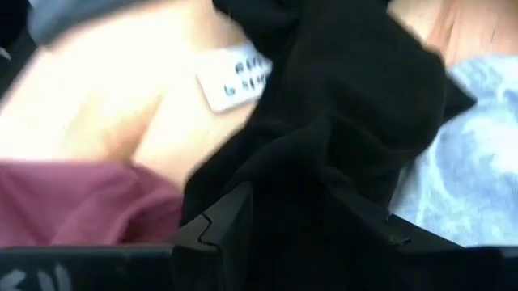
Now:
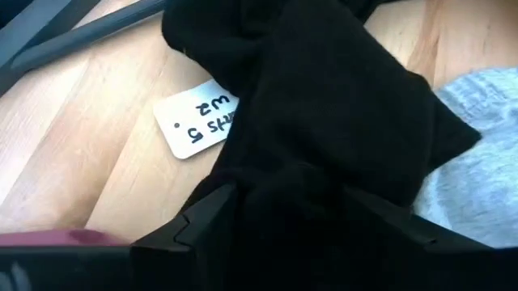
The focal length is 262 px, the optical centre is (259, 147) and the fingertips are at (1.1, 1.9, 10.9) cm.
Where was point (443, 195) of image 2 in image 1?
[441, 157]
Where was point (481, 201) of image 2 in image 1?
[471, 164]
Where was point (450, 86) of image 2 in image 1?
[457, 68]
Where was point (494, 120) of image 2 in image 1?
[489, 97]
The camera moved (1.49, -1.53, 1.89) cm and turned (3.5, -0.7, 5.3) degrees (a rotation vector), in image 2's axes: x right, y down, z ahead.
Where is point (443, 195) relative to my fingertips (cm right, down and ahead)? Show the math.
Same point in image 1: (441, 157)
Lens distortion: small
With the camera's turn undone = (441, 157) rotated by (-3.5, 0.7, -5.3) degrees = (447, 156)
Disparity in y = 156 - 195 = -39 px
Pixels from centre = 156 - 147 = 9 px
Depth = (focal length * move down - pixels from centre * move ahead) / disparity = (262 * (-1.53) - 9 * 1.89) / (-39) = (-400.86 - 17.01) / (-39) = -417.87 / (-39) = 10.7 cm
Right of the camera = (x - centre x) * depth / focal length = (443 - 259) * 10.7 / 262 = 7.5 cm
Down from the camera = (y - centre y) * depth / focal length = (195 - 147) * 10.7 / 262 = 2.0 cm
From the fingertips = (right, down, depth) - fingertips = (7.5, 2.0, 10.7) - (1.1, 1.9, 10.9) = (6.4, 0.1, -0.2) cm
Between the fingers? no
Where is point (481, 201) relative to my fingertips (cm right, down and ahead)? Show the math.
Same point in image 1: (471, 164)
Lens distortion: small
With the camera's turn undone = (471, 164) rotated by (-3.5, 0.7, -5.3) degrees = (479, 160)
Disparity in y = 160 - 201 = -41 px
Pixels from centre = 160 - 147 = 13 px
Depth = (focal length * move down - pixels from centre * move ahead) / disparity = (262 * (-1.53) - 13 * 1.89) / (-41) = (-400.86 - 24.57) / (-41) = -425.43 / (-41) = 10.4 cm
Right of the camera = (x - centre x) * depth / focal length = (481 - 259) * 10.4 / 262 = 8.8 cm
Down from the camera = (y - centre y) * depth / focal length = (201 - 147) * 10.4 / 262 = 2.1 cm
From the fingertips = (right, down, depth) - fingertips = (8.8, 2.1, 10.4) - (1.1, 1.9, 10.9) = (7.7, 0.2, -0.5) cm
Between the fingers? no
